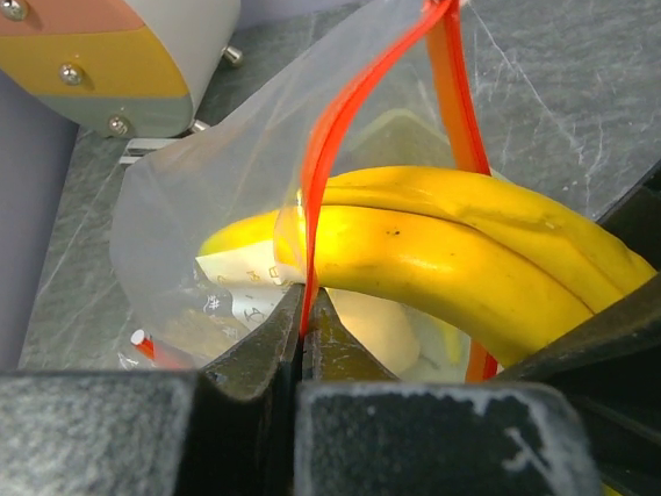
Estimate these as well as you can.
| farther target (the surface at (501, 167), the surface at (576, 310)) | surface at (501, 167) |
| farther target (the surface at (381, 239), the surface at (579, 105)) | surface at (579, 105) |
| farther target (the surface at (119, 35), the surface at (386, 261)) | surface at (119, 35) |
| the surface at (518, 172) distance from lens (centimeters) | 44.2 |
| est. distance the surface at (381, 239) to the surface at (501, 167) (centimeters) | 36.6 |
